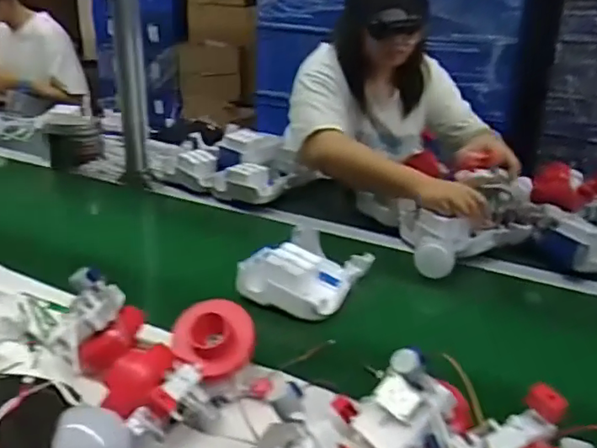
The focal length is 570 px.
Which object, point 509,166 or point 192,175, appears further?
point 192,175

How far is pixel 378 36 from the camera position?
3.789ft

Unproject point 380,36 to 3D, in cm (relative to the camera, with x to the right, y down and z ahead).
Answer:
(16.6, -38.1, 115.4)

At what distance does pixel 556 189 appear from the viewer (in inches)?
42.43

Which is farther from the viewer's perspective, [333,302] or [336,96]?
[336,96]

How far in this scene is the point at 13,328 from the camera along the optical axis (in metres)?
0.71

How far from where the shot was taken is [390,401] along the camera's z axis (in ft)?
1.67

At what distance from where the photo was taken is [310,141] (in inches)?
45.48

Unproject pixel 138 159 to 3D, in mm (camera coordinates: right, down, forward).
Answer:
(-346, -139, 1228)

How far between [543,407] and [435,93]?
3.313 feet

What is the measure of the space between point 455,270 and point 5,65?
1815mm

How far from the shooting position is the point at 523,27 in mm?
2010

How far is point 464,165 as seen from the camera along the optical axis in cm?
105.6

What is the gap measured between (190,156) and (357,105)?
1.281ft

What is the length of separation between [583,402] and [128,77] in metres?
1.00

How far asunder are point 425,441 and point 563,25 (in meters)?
2.01

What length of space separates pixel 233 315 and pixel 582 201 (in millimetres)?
706

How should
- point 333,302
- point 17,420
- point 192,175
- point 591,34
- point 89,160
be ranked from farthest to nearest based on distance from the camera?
1. point 591,34
2. point 89,160
3. point 192,175
4. point 333,302
5. point 17,420

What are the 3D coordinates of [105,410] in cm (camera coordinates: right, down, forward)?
(-17.2, 16.6, 50.6)

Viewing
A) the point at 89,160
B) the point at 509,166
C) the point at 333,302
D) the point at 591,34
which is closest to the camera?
the point at 333,302

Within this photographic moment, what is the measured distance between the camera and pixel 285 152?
4.263 feet

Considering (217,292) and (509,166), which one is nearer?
(509,166)

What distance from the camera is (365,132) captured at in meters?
1.31
